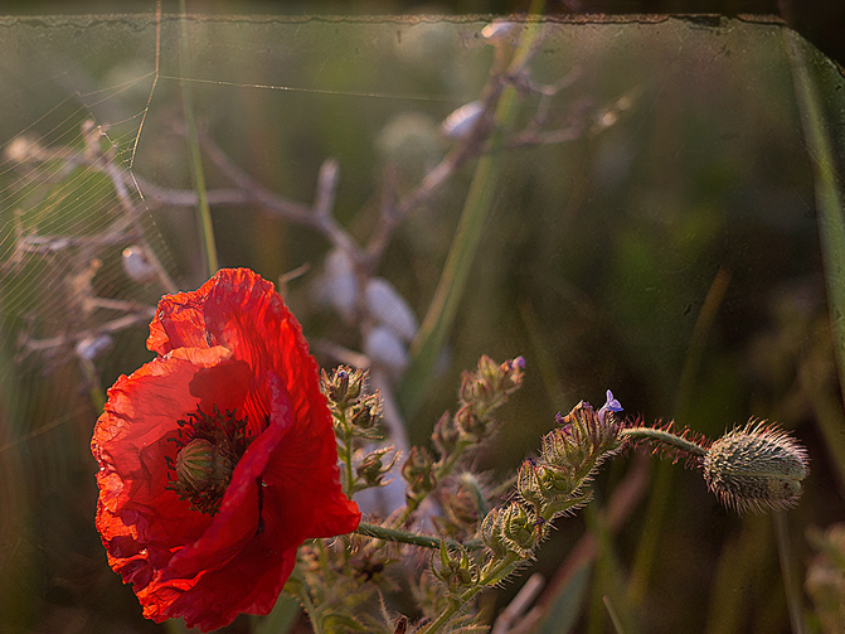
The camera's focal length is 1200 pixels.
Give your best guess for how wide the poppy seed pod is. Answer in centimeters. 1.4 centimetres
